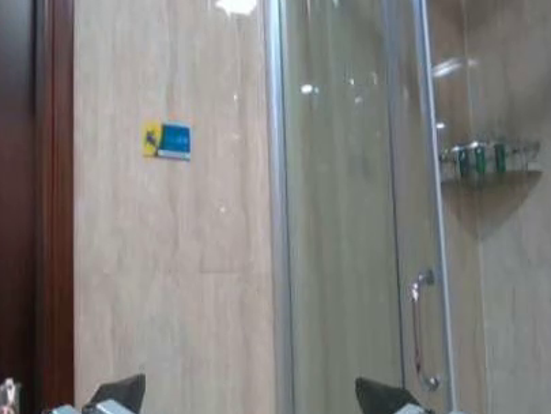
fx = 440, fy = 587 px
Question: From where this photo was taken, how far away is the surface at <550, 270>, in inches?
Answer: About 56.1 in.

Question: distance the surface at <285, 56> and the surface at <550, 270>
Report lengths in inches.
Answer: About 37.3 in.

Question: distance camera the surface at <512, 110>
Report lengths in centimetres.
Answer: About 155.7 cm.

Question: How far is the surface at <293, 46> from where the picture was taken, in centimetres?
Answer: About 123.2 cm.

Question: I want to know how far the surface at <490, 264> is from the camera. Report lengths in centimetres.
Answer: About 157.9 cm.

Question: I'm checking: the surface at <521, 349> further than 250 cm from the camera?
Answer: No.

